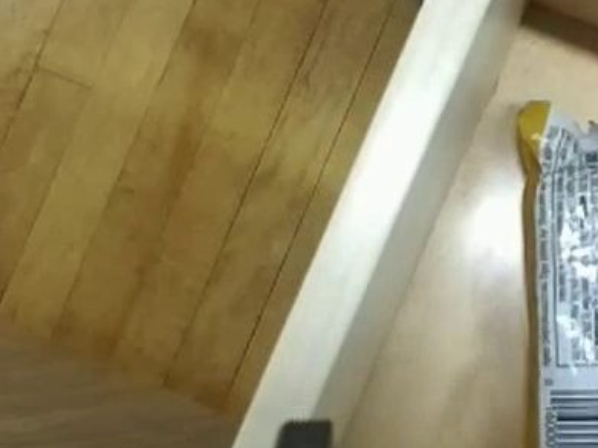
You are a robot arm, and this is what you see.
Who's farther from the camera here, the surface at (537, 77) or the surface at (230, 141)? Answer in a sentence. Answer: That's the surface at (230, 141).
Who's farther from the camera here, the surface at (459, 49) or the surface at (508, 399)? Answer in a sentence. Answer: That's the surface at (508, 399).
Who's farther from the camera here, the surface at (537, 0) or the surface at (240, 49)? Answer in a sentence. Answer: That's the surface at (240, 49).
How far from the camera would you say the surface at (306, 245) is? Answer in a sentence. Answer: I'd estimate 1.035 meters.
